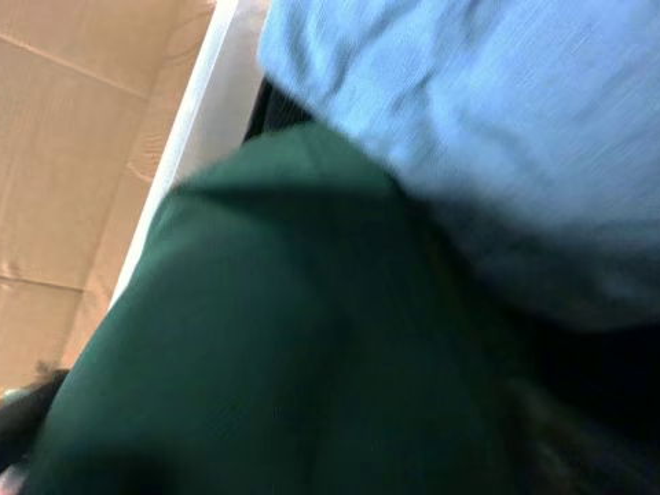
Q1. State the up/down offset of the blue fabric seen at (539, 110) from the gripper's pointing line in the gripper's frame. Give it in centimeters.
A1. 5.7 up

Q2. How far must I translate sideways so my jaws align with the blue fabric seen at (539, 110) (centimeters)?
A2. 5.7 to the right

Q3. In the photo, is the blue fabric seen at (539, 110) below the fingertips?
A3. no

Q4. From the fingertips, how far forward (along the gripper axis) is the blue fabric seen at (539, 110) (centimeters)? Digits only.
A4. 3.4

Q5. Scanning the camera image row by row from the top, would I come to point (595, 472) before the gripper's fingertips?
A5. no

